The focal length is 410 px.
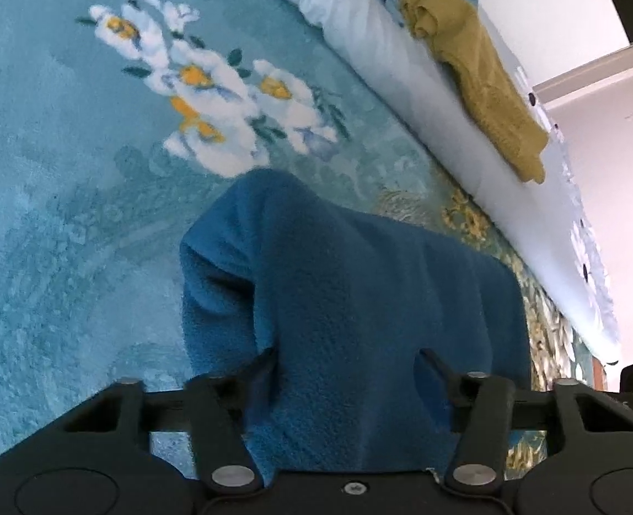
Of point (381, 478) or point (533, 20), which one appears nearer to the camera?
point (381, 478)

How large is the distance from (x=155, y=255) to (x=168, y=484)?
16.3 centimetres

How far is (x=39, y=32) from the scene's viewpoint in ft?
0.58

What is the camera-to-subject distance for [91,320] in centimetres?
16.9

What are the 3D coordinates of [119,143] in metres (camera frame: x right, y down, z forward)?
(-0.111, -0.063, 0.206)

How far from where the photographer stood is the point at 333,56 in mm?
391

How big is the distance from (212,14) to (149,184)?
0.555 ft

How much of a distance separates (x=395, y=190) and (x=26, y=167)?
0.32 m

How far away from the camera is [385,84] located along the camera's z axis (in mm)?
405

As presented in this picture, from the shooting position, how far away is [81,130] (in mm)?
190

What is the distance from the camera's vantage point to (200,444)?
70mm

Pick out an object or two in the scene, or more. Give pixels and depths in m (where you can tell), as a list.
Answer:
- teal floral spread [47,163]: 0.172 m
- mustard knit [478,74]
- dark blue fleece garment [351,275]

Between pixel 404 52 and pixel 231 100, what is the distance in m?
0.23

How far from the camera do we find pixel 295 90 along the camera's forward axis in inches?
13.00

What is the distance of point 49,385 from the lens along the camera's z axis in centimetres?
14.5

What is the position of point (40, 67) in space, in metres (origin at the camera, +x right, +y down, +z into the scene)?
(-0.159, -0.105, 0.176)

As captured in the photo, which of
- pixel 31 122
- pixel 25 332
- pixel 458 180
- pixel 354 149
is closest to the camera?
pixel 25 332

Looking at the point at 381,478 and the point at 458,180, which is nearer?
the point at 381,478
